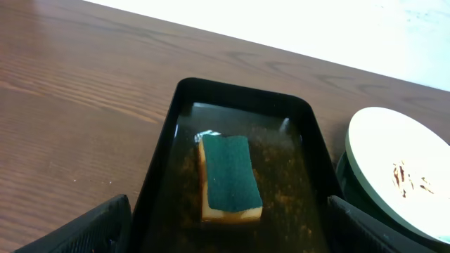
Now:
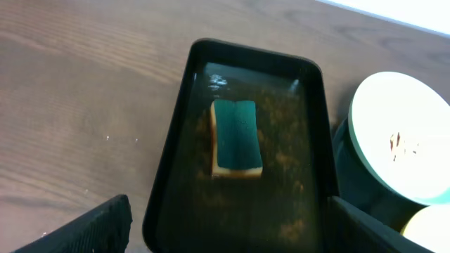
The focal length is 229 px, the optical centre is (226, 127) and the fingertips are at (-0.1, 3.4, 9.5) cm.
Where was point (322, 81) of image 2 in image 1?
[313, 115]
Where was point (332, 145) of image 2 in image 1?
[336, 175]
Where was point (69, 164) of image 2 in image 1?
[19, 214]
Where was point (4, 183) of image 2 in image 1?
out of view
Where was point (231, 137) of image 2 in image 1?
[223, 173]
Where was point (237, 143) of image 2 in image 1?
[230, 180]
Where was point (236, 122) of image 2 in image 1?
[228, 157]
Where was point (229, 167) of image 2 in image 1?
[223, 209]
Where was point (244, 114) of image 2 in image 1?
[236, 148]
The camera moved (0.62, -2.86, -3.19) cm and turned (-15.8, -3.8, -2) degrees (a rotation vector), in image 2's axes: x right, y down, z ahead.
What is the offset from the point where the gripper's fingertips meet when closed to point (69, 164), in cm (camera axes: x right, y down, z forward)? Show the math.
Same point in image 1: (19, 214)
Lens distortion: small
With the camera's turn undone = (19, 214) rotated by (15.8, 3.8, 2) degrees = (54, 138)
Disparity in y = 138 − 164 = -26 px
Pixels from centre = 138 − 127 = 11 px
Depth = (focal length × move down − pixels from centre × move ahead) / disparity = (229 × (-2.86) − 11 × (-3.19)) / (-26) = (-654.94 − (-35.09)) / (-26) = -619.85 / (-26) = 23.8 cm
Right of the camera ≈ -16.5 cm
Down from the camera ≈ 4.0 cm
From the fingertips = (right, down, depth) − fingertips = (-16.5, 4.0, 23.8) − (-0.1, 3.4, 9.5) = (-16.4, 0.6, 14.3) cm
Between the fingers? no
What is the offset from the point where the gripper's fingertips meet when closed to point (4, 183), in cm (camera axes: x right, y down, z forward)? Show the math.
Same point in image 1: out of view, so can't triangulate
Depth by eye ≈ 22.8 cm
Right of the camera ≈ -22.4 cm
Down from the camera ≈ 5.7 cm
From the fingertips = (right, down, depth) − fingertips = (-22.4, 5.7, 22.8) − (-0.1, 3.4, 9.5) = (-22.3, 2.3, 13.3) cm
Between the fingers? no
